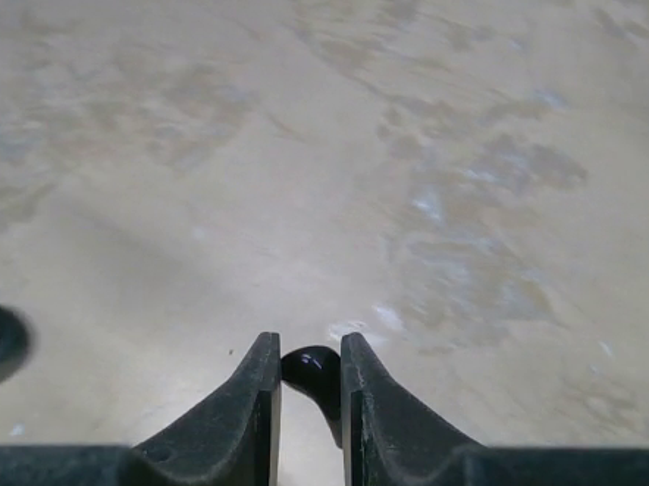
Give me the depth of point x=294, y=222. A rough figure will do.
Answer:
Roughly 34 cm.
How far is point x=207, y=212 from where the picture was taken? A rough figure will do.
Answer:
Looks like 35 cm.
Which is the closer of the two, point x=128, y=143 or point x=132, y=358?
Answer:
It's point x=132, y=358.
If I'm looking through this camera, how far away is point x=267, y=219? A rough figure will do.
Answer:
Close to 34 cm.
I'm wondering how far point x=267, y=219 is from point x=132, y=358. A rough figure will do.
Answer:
11 cm or so.
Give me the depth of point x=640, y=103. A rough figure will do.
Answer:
It's about 33 cm away.
